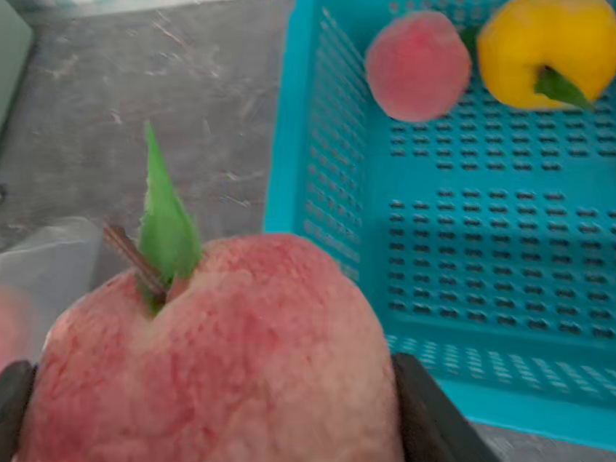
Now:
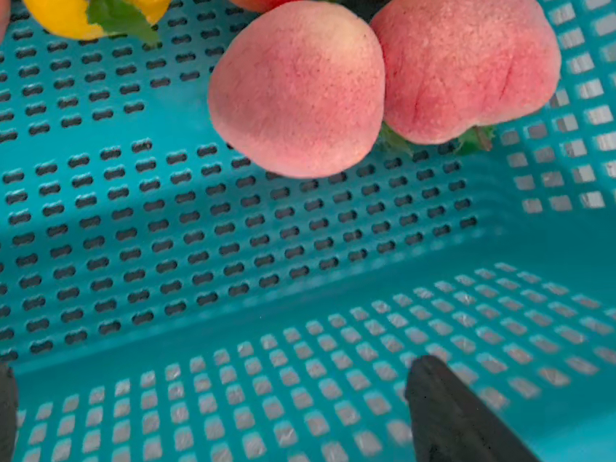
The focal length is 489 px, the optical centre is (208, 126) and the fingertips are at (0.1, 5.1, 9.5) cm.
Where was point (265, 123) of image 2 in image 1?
out of view
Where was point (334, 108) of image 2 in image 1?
out of view
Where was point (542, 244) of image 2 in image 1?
out of view
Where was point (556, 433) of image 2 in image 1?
out of view
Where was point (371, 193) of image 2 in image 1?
out of view
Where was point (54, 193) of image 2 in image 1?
[474, 212]
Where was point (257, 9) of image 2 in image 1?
out of view
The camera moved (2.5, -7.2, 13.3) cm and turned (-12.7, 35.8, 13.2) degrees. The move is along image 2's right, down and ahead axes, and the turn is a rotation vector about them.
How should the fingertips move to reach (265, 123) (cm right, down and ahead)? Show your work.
Same point in image 1: out of view, so can't triangulate
Depth ≈ 19.4 cm
Right of the camera = (x − centre x) × depth ÷ focal length = (265 − 208) × 19.4 ÷ 489 = 2.3 cm
Down from the camera = (y − centre y) × depth ÷ focal length = (123 − 126) × 19.4 ÷ 489 = -0.1 cm
Offset = (right, down, depth) − fingertips = (2.3, -0.1, 19.4) − (0.1, 5.1, 9.5) = (2.2, -5.2, 9.9) cm
Would closing now pinch that exact spot? no
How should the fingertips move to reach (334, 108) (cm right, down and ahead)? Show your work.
Same point in image 1: out of view, so can't triangulate
Depth ≈ 18.6 cm
Right of the camera = (x − centre x) × depth ÷ focal length = (334 − 208) × 18.6 ÷ 489 = 4.8 cm
Down from the camera = (y − centre y) × depth ÷ focal length = (108 − 126) × 18.6 ÷ 489 = -0.7 cm
Offset = (right, down, depth) − fingertips = (4.8, -0.7, 18.6) − (0.1, 5.1, 9.5) = (4.7, -5.8, 9.1) cm
Would closing now pinch that exact spot? no
